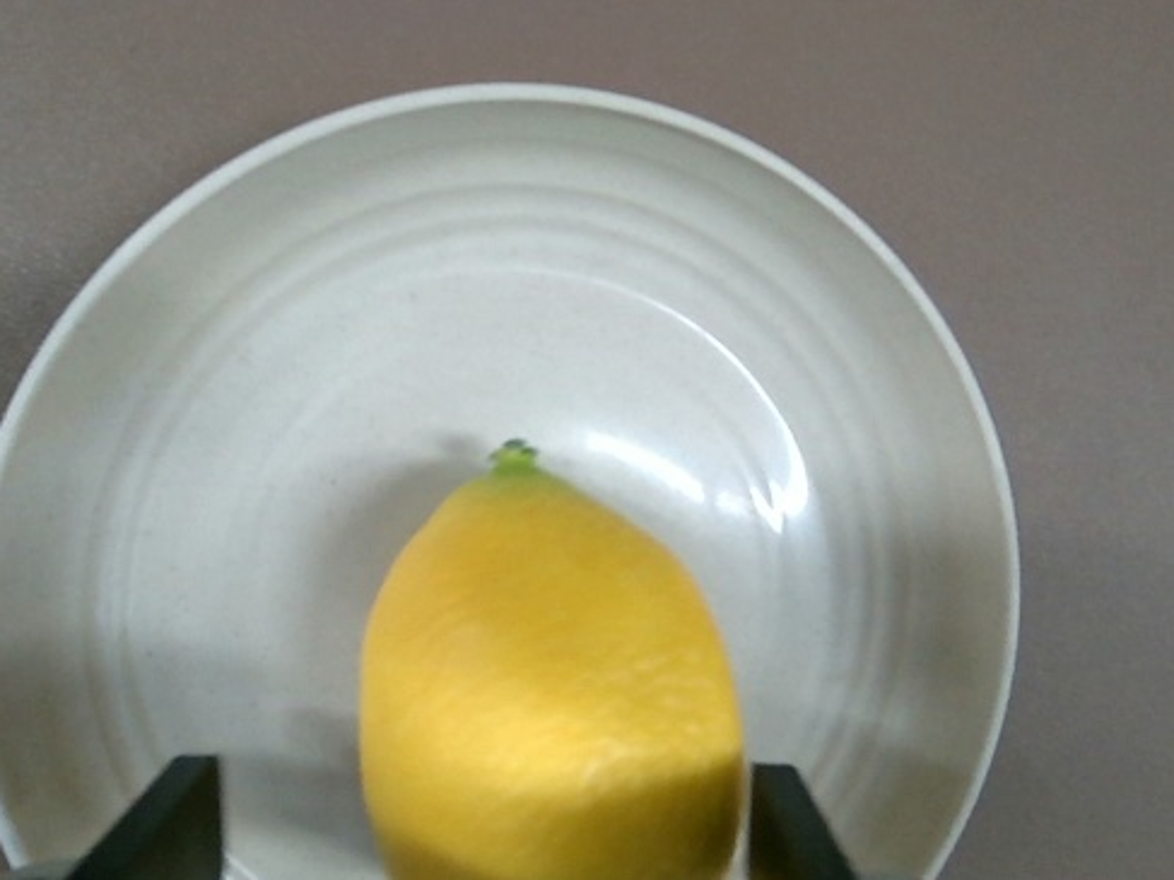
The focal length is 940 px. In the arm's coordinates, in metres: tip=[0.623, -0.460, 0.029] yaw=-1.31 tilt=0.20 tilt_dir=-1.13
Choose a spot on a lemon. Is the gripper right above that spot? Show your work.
Lemon: pixel (555, 767)
Where the gripper would land: (486, 812)
Error right in the image ≈ 0.005 m
Error up in the image ≈ 0.022 m
Image right, in the arm's axes = (cos(yaw), sin(yaw)) = (cos(-1.31), sin(-1.31)) = (0.258, -0.966)
Image up, in the arm's axes = (-sin(yaw), cos(yaw)) = (0.966, 0.258)
Move = error right * image right + error up * image up = 0.005 * (0.258, -0.966) + 0.022 * (0.966, 0.258) = (0.023, 0.001) m
Target = tip + move = (0.623, -0.460) + (0.023, 0.001) = (0.646, -0.459) m
Distance to move = sqrt(0.023^2 + 0.001^2) = 0.023 m
Lined up (within 0.02 m)? 0.023 >= 0.02, so no
